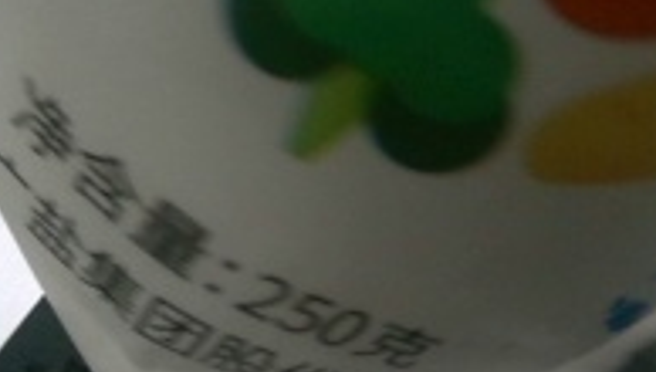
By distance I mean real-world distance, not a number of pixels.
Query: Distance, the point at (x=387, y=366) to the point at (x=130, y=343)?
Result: About 2.2cm apart.
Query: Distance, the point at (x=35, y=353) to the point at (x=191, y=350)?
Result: About 2.4cm apart.
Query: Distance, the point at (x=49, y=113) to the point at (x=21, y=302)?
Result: About 11.7cm apart.
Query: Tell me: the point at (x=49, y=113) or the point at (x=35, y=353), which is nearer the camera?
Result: The point at (x=49, y=113) is closer.
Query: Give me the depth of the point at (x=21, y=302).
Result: I'd say 15.2cm.
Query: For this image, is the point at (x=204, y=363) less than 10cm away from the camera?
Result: Yes
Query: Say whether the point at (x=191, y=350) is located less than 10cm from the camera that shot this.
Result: Yes
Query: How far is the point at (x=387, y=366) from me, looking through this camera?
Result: 5.8cm, roughly.
